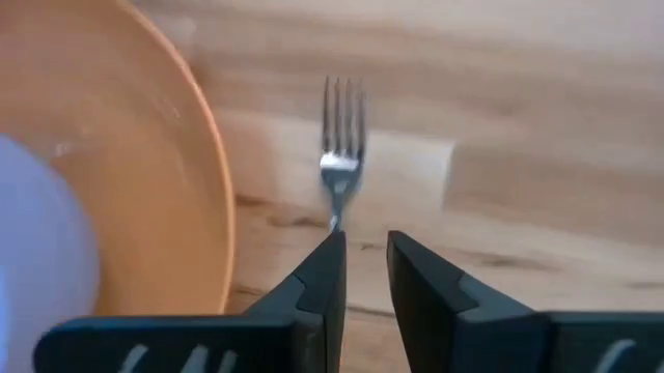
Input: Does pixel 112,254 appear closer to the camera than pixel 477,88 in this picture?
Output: nope
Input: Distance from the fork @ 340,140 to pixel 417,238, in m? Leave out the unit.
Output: 0.062
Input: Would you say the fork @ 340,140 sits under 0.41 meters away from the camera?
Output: yep
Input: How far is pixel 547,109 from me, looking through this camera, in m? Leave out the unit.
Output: 0.155
